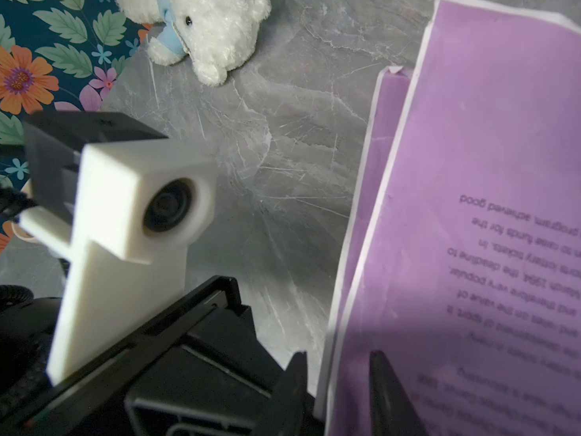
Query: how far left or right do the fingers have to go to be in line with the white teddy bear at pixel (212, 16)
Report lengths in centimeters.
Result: Looks like 16.6 cm left.
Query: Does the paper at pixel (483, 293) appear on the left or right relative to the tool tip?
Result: That's right.
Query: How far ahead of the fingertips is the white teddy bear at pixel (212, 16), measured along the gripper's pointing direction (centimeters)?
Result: 37.3 cm.
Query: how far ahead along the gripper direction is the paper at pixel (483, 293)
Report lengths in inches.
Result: It's 0.6 in.
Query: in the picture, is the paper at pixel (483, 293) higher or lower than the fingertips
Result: In the picture, the paper at pixel (483, 293) appears higher than the fingertips.
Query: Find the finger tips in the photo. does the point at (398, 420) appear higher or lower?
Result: The point at (398, 420) is lower in the photo.
